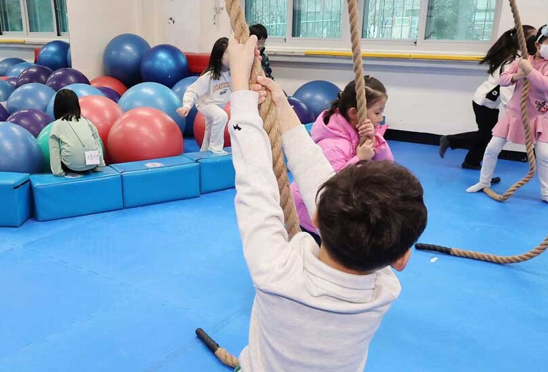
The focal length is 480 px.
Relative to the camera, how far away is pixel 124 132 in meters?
4.00

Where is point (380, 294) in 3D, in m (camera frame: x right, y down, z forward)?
(0.23, 0.24, 1.02)

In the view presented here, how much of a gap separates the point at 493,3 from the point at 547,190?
265 centimetres

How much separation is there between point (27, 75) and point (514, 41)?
5.55 meters

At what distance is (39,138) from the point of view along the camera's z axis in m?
3.78

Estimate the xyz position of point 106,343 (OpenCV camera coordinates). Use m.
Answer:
(-0.66, 0.63, 1.98)

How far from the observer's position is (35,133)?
4.02 metres

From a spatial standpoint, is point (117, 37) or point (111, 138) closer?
point (111, 138)

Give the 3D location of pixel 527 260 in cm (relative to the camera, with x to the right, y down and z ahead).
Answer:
(147, 43, 266)

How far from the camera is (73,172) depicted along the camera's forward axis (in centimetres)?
357

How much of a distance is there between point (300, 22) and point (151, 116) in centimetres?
358

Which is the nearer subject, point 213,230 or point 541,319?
point 541,319

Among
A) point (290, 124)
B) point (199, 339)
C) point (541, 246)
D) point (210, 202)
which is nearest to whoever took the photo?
point (290, 124)

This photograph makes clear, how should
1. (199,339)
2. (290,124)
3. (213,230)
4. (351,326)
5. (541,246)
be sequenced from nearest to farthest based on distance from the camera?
(351,326) → (290,124) → (199,339) → (541,246) → (213,230)

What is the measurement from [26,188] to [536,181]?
429 centimetres

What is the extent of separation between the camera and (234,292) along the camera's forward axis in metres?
2.39

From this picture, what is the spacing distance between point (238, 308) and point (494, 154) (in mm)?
2740

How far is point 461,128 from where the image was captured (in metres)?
5.57

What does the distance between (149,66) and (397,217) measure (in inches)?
235

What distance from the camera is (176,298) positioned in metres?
2.33

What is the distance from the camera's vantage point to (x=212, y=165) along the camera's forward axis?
13.1 feet

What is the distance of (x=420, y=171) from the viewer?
4733 mm

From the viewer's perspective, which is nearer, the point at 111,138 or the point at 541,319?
the point at 541,319
